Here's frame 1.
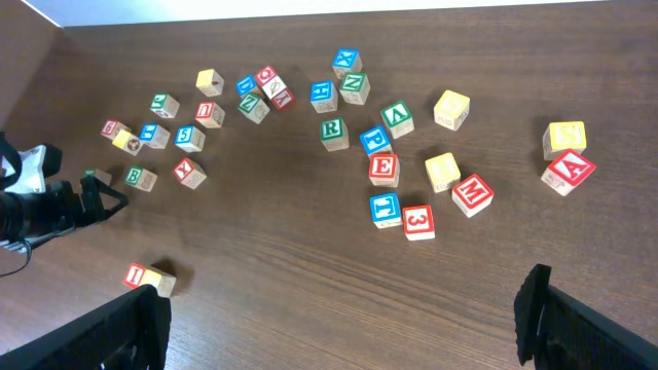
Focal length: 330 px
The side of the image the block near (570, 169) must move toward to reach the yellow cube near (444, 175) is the left.
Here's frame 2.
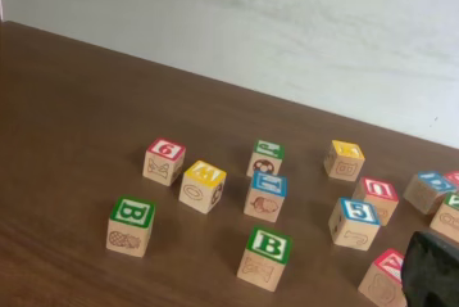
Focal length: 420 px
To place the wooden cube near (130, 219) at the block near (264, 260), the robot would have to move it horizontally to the right in the image.
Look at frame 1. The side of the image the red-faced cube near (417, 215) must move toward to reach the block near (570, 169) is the right.
